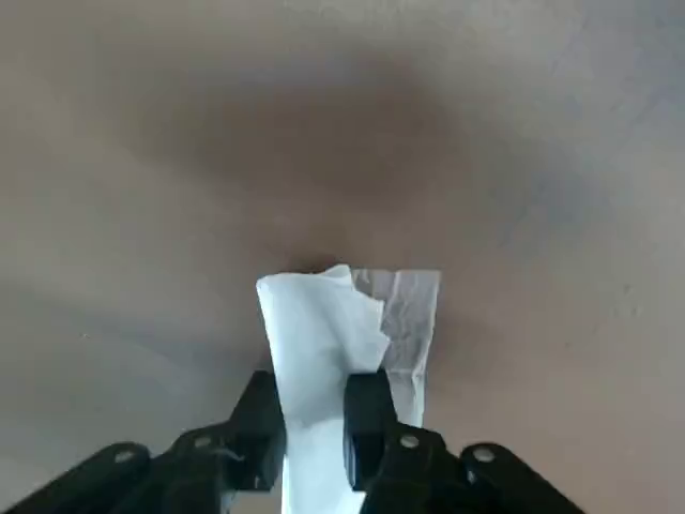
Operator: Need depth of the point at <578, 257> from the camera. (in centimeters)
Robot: Roughly 14.0 cm
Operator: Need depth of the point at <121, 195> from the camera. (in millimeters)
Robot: Roughly 137 mm
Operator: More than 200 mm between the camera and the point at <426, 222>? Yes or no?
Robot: No
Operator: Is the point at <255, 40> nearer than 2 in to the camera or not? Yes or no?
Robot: No
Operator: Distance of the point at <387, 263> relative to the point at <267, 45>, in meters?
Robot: Roughly 0.077 m
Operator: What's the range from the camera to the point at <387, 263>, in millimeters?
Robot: Roughly 144 mm
